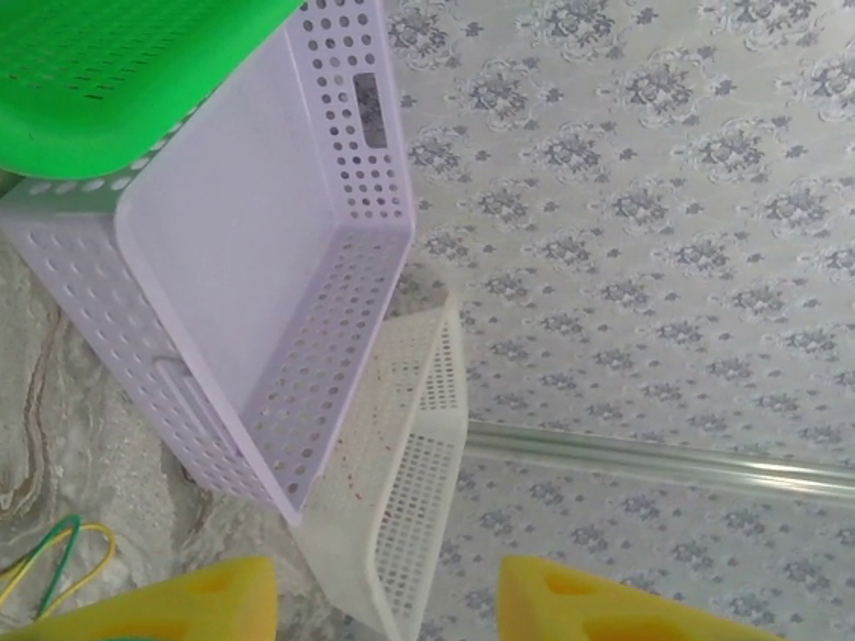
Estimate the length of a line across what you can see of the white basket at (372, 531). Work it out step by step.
Real size ≈ 33.1 cm
Opposite edges: (348, 612), (425, 313)
Size in the image = sqrt((425 - 348)^2 + (612 - 313)^2) = 309 px
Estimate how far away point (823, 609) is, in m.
0.72
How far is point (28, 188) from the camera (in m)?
0.25
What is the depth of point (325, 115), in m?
0.52
